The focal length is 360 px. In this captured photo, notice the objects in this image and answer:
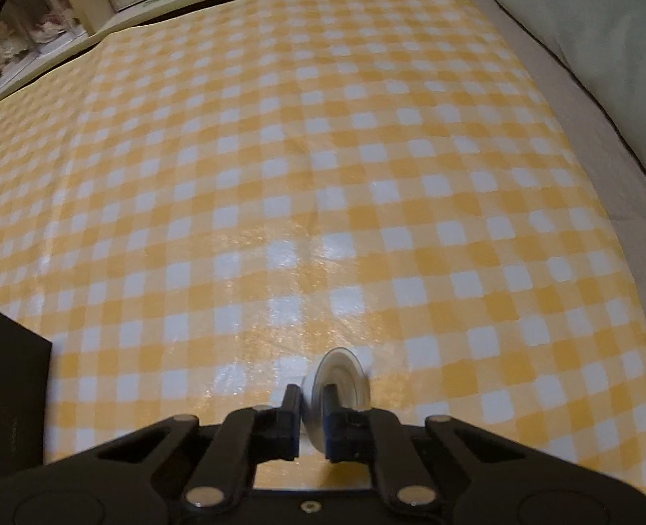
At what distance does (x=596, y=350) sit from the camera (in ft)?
0.61

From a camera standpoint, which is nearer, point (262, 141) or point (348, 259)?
point (348, 259)

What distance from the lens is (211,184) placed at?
0.28m

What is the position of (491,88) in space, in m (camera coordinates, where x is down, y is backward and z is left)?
(-0.179, -0.304, -0.168)

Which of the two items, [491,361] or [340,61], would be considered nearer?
[491,361]

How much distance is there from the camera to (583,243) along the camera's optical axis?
0.737 ft

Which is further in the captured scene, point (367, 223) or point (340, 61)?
point (340, 61)

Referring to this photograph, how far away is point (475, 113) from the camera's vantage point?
11.33 inches

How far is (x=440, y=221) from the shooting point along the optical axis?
242mm

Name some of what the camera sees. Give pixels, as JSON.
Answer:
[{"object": "grey cushion", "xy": [607, 30]}]

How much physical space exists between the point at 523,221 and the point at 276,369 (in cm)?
20.2

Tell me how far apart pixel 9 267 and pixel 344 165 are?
1.162 feet

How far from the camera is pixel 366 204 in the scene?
25.3 cm

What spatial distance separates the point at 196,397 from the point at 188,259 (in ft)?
0.33

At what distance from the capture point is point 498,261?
225 millimetres

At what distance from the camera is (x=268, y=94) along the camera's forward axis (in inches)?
12.62

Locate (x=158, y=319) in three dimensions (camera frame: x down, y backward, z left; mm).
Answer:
(39, -234, 116)

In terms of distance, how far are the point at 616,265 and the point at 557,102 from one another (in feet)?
0.63
